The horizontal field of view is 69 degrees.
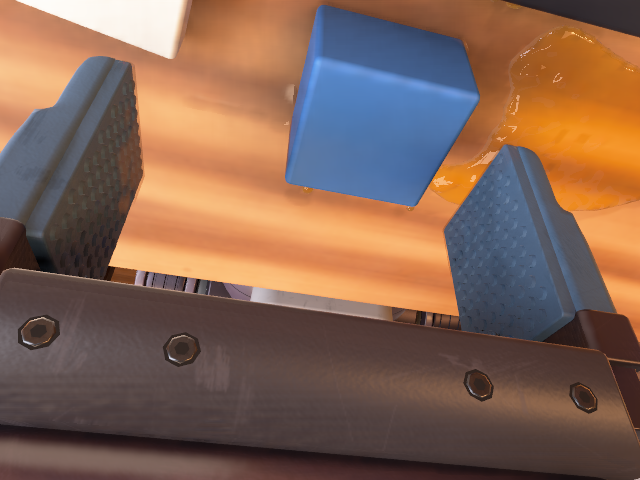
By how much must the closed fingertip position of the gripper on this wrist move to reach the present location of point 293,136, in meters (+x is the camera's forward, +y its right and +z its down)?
(0.009, -0.006, -0.009)

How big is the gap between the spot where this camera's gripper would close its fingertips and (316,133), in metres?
0.007

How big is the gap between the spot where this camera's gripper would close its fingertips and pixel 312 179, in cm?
1.5

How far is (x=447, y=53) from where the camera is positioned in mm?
129

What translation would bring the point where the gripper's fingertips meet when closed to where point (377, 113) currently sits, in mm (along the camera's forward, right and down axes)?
(-6, 17, -11)

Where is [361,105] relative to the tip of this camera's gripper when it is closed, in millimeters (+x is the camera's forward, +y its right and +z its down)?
(-7, 13, -13)

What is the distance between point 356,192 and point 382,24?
0.05 meters

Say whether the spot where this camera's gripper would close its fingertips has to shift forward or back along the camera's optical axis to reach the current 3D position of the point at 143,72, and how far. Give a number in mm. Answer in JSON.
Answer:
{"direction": "forward", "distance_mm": 20}

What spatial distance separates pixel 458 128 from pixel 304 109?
1.68 inches

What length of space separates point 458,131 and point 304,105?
0.142 feet

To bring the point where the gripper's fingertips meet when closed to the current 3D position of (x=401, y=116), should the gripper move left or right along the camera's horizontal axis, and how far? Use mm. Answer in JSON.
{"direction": "right", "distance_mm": 24}

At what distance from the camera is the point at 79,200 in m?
0.09

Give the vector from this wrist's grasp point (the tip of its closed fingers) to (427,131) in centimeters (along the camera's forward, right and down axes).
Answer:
(-0.1, 3.1, -0.8)

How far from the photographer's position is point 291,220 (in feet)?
0.68

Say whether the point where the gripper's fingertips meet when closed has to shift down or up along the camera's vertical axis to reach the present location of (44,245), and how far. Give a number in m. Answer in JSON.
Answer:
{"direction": "down", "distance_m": 0.023}

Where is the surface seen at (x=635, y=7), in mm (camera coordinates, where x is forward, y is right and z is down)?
(120, 82, -60)

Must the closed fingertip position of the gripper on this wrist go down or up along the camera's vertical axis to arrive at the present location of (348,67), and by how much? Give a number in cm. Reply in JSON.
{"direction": "up", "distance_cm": 2.0}

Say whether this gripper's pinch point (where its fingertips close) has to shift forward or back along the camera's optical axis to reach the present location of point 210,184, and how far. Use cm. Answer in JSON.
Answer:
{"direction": "forward", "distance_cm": 6.0}

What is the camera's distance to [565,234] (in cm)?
10.4

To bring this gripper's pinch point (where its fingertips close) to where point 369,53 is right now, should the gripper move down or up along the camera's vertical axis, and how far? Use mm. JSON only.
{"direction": "up", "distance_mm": 26}
